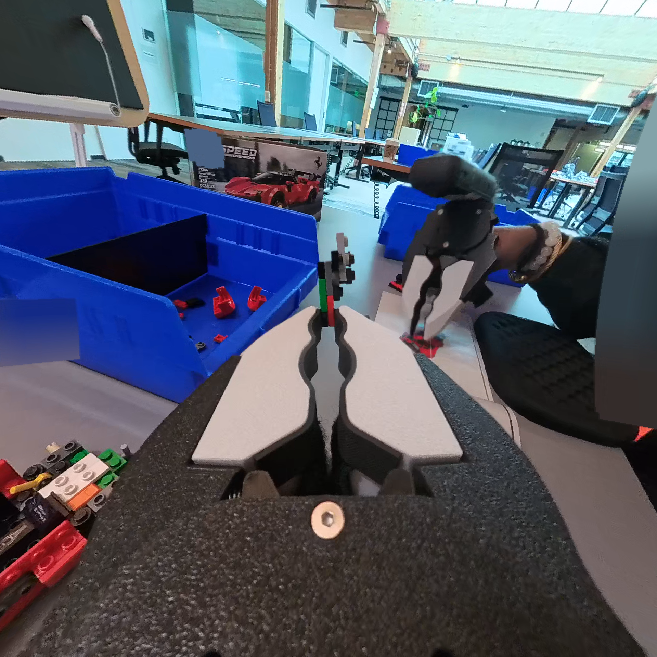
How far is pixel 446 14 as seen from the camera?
4.86 metres

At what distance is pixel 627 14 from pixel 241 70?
5973 mm

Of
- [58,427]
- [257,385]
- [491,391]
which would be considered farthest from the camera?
[491,391]

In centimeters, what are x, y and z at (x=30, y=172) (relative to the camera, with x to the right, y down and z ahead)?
(-29.6, -15.5, 27.4)

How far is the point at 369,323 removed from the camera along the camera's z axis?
11.1 centimetres

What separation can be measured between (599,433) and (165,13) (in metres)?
6.51

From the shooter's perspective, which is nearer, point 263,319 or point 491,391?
point 263,319

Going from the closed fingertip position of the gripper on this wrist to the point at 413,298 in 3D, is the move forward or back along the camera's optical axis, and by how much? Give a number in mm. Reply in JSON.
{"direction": "forward", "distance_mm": 165}

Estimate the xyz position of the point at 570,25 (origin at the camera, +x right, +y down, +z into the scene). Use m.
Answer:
(3.856, -4.814, 4.384)

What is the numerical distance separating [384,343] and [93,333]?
0.612ft

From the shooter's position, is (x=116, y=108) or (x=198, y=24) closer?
(x=116, y=108)

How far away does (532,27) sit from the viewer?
178.94 inches

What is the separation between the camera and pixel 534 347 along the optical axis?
31.0cm

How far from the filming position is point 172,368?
0.563 feet

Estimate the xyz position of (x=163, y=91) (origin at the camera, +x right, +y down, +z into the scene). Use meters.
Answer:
(-2.578, -3.703, 4.313)

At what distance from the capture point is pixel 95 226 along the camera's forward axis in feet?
1.13

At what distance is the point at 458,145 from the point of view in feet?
13.15

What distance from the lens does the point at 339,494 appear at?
169 mm

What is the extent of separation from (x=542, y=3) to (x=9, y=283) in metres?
7.54

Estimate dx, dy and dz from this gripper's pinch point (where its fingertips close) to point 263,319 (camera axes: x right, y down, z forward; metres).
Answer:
(-0.052, 0.001, 0.076)

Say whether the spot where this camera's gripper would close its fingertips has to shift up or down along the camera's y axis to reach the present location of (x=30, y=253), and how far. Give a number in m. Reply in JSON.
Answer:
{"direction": "up", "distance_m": 0.070}

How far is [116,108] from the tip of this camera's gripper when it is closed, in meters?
0.43

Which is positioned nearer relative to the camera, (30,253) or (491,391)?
(491,391)

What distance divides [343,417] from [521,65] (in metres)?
7.71

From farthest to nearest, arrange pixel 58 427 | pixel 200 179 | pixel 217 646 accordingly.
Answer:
pixel 200 179, pixel 58 427, pixel 217 646

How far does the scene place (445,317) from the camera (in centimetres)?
28.6

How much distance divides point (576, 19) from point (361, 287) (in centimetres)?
727.4
